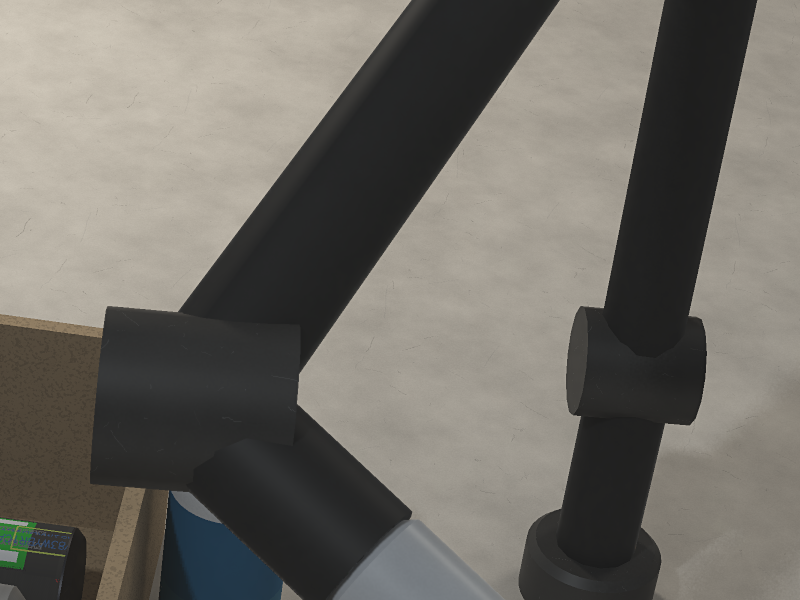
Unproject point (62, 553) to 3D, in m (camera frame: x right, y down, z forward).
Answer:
(-0.155, 0.116, 1.021)

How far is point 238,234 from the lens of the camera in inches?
27.11

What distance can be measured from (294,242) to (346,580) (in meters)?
0.106

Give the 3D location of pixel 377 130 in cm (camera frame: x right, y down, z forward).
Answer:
(-0.7, -5.3, 70.1)

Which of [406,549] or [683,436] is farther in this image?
[683,436]

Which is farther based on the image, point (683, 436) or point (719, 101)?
point (683, 436)

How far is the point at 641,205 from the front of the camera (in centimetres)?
102.3

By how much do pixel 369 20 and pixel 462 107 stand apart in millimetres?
1019

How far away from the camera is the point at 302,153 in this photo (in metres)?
0.703

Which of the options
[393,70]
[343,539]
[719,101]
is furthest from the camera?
[719,101]

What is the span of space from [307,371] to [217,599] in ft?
0.971

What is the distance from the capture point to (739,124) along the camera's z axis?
1.657m

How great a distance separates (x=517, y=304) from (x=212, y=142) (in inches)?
10.42

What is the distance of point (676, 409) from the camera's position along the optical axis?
3.488 feet

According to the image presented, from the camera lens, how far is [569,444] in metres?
1.271

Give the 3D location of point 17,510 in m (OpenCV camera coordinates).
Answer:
(-0.196, 0.108, 1.140)

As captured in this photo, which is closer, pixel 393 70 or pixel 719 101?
pixel 393 70

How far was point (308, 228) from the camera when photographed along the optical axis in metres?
0.679

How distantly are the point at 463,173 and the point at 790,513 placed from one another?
1.307 ft

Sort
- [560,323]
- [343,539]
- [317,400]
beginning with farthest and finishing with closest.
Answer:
1. [560,323]
2. [317,400]
3. [343,539]

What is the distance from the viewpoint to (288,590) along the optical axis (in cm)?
112.7

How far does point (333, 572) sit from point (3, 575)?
41.3 cm

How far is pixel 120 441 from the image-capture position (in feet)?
2.098
